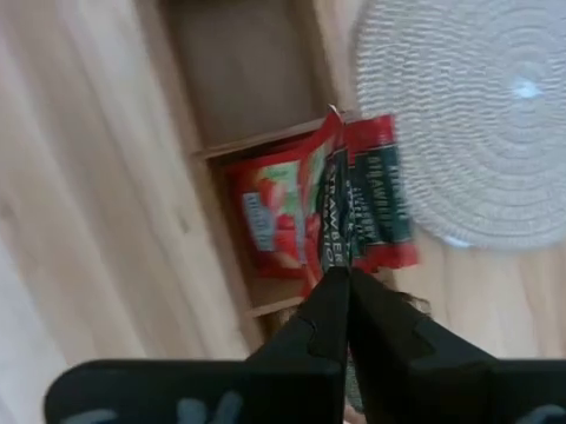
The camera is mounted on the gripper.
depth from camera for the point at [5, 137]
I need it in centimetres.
Roughly 20.4 centimetres from the viewpoint.
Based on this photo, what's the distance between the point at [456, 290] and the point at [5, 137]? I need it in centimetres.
Around 27.1 centimetres, point to point.
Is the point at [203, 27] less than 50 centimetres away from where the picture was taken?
yes
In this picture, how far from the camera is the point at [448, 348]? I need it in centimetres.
Around 6.0 centimetres.
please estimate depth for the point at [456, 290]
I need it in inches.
Its depth is about 9.4 inches.
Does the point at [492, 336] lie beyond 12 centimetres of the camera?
yes
